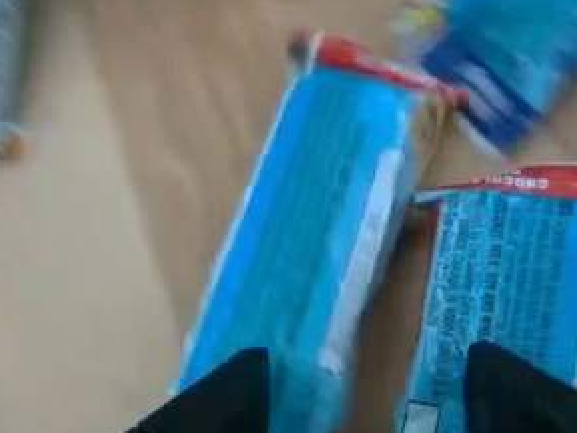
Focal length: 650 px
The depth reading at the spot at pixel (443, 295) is 0.11 metres.
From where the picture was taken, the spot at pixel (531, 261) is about 0.11 metres away.
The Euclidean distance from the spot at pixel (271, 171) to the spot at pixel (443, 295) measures 0.04 metres.
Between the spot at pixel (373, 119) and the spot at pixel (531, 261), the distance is 0.04 metres.
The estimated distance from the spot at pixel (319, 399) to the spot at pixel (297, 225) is 0.03 metres.
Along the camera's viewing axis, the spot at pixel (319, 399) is 0.10 metres out.
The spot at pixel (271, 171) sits 0.12 metres from the camera.
